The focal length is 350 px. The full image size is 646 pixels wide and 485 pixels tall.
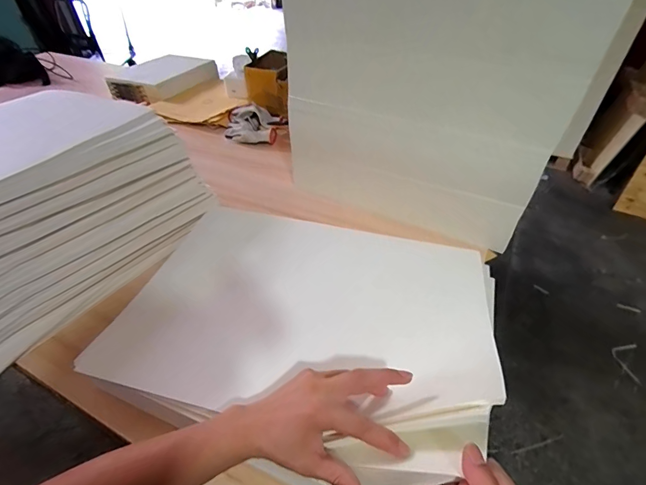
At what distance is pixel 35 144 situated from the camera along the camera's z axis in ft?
2.804

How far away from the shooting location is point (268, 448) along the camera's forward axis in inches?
13.54

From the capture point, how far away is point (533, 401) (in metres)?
1.300

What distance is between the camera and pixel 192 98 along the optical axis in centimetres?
143.3

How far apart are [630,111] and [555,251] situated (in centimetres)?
108.5

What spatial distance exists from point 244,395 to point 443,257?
0.400 metres

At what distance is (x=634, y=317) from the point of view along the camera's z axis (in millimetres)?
1552

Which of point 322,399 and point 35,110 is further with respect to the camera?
point 35,110

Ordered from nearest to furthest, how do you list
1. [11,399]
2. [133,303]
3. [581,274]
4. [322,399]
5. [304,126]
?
[322,399], [133,303], [304,126], [11,399], [581,274]

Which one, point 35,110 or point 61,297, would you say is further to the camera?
point 35,110

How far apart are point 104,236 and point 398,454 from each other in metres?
0.595

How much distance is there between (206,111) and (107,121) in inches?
17.43

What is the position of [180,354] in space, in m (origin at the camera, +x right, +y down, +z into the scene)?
(-0.197, 0.155, 0.477)

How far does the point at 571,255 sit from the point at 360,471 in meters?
2.043

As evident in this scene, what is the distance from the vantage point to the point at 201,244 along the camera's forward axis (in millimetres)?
615

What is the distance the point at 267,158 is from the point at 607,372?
60.81 inches

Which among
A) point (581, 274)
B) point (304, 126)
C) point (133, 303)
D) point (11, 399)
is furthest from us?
point (581, 274)

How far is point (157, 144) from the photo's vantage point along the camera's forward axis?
67.6cm

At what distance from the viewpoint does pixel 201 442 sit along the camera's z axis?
0.351 meters

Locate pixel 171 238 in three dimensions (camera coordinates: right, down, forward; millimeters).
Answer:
(-317, -8, 728)

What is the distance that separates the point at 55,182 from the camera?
0.554 metres

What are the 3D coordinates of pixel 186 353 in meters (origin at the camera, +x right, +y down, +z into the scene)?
(-0.188, 0.154, 0.478)

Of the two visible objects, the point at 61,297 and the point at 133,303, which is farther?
the point at 61,297
